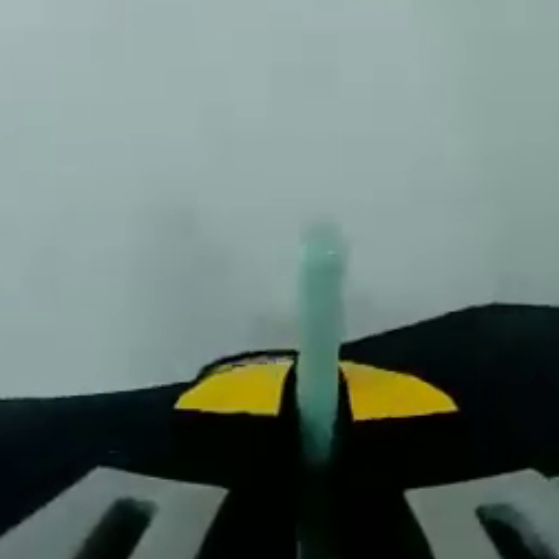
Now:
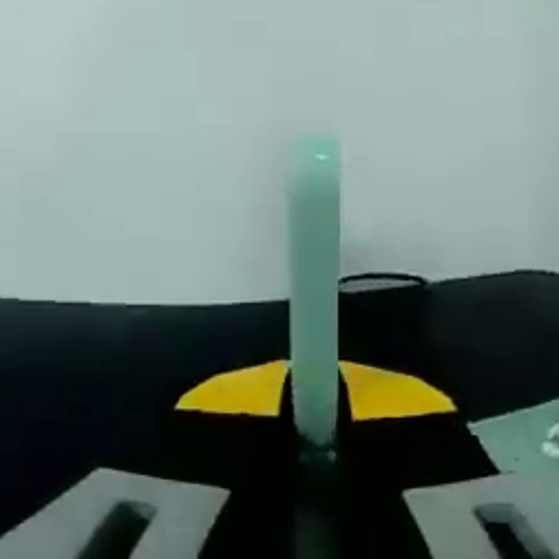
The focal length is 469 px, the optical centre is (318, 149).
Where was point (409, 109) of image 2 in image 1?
[307, 149]
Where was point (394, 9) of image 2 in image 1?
[278, 41]
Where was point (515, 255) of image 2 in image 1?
[457, 293]
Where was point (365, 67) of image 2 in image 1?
[250, 109]
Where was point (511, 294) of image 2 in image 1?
[453, 342]
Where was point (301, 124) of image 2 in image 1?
[184, 182]
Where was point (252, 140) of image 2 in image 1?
[131, 205]
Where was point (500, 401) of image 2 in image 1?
hidden
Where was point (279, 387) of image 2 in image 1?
on the gripper
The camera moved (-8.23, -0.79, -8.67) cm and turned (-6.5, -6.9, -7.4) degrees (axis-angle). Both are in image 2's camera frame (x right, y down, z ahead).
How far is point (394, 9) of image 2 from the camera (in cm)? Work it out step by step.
In image 1: (278, 41)
Lens distortion: too large to triangulate
Depth by eye: about 77.6 cm
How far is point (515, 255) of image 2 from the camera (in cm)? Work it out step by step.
In image 1: (457, 293)
Lens distortion: too large to triangulate
Depth by eye: about 85.1 cm
